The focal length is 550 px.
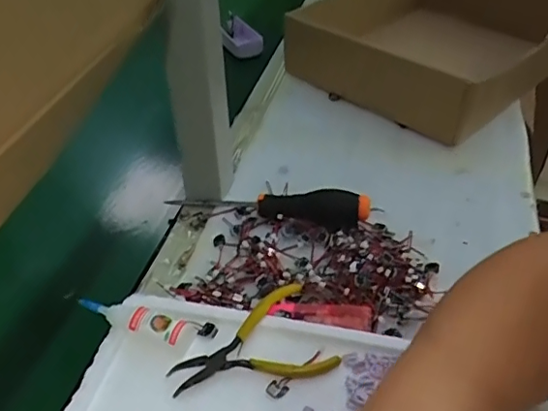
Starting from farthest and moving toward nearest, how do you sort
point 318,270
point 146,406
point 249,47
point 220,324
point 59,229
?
point 249,47 > point 59,229 > point 318,270 > point 220,324 > point 146,406

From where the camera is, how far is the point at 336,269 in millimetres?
460

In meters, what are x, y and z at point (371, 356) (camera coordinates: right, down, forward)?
(0.069, 0.106, 0.385)

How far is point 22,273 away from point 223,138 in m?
0.23

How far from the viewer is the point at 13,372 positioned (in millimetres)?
504

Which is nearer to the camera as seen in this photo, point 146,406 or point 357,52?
point 146,406

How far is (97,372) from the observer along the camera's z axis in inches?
14.94

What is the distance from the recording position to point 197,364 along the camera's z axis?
0.38m

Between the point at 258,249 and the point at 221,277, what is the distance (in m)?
0.04

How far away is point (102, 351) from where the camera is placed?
1.278 feet

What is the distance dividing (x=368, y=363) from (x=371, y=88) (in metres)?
0.38

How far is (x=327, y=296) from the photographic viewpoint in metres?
0.44

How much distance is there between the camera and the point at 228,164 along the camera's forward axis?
0.54 m

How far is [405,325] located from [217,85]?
25.4 cm

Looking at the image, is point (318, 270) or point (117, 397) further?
point (318, 270)

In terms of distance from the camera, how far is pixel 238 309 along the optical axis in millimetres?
416

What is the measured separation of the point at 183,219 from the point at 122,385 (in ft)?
0.64

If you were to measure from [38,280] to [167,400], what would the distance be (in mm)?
236

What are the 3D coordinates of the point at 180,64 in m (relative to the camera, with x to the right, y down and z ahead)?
(-0.077, -0.116, 0.450)

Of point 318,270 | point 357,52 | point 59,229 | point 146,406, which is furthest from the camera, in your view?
point 357,52

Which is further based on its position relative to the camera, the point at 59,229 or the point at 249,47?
the point at 249,47

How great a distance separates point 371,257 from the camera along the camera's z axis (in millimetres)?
461

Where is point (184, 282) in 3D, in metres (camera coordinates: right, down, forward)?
(-0.077, 0.066, 0.467)
